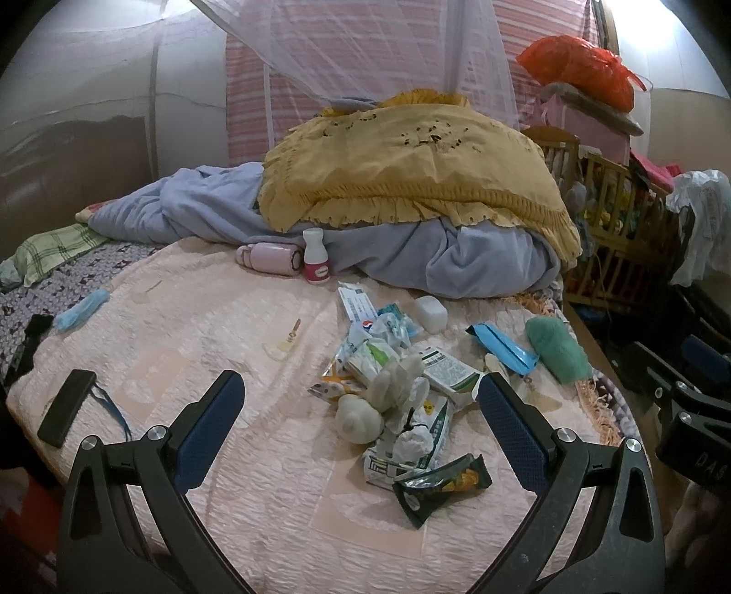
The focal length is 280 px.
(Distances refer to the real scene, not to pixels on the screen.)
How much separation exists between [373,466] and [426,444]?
0.177 feet

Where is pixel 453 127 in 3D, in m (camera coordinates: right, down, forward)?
(0.187, -0.348, 0.475)

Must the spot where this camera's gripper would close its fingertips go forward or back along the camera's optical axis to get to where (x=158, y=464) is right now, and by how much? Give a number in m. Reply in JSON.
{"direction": "back", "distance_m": 0.081}

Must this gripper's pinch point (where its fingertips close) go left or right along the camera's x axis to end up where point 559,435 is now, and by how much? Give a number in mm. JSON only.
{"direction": "right", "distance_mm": 60}

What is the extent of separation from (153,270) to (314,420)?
1.925 feet

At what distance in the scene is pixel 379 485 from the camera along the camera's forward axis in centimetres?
22.3

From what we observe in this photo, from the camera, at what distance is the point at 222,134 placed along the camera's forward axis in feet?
4.56

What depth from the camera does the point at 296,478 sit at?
22.7 centimetres

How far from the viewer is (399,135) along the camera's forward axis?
19.34 inches

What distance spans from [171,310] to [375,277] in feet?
1.34

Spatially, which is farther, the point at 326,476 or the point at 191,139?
the point at 191,139

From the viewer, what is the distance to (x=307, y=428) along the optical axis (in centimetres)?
28.3

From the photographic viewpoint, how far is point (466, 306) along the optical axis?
47.5 centimetres

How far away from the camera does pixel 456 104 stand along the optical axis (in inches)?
20.47

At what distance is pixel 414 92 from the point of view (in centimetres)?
52.1

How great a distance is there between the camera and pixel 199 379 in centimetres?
32.7

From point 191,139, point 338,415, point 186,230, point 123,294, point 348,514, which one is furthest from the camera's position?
point 191,139

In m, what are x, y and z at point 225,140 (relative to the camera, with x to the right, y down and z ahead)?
(-0.850, -0.990, 1.414)

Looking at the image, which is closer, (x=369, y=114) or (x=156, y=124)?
(x=369, y=114)

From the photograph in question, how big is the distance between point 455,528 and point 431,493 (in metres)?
0.04

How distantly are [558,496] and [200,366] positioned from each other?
417 millimetres

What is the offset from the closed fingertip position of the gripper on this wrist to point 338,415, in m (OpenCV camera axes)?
(-0.022, 0.080, 0.131)

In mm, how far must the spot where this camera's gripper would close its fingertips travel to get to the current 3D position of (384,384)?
143

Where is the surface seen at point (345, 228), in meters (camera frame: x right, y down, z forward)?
(-0.031, -0.134, 0.527)

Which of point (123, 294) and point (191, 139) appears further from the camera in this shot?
point (191, 139)

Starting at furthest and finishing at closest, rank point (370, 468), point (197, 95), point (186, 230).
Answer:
point (197, 95) → point (186, 230) → point (370, 468)

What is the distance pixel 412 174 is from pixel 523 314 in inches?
12.16
